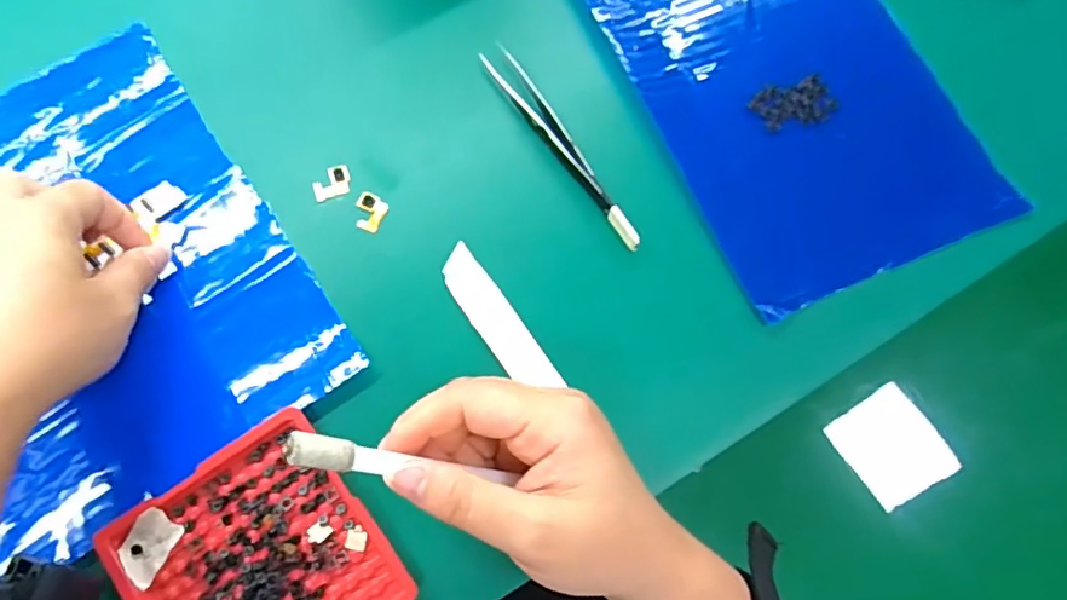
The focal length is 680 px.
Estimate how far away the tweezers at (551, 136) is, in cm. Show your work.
Edges: (481, 53), (638, 249)
Physical span across the line of sight ≈ 12.3 cm
Apparent span = √((638 - 481)² + (249 - 53)²) = 251 px
Distance from the camera = focal length × physical span / apparent span = 680 × 12.3 / 251 = 33.3 cm
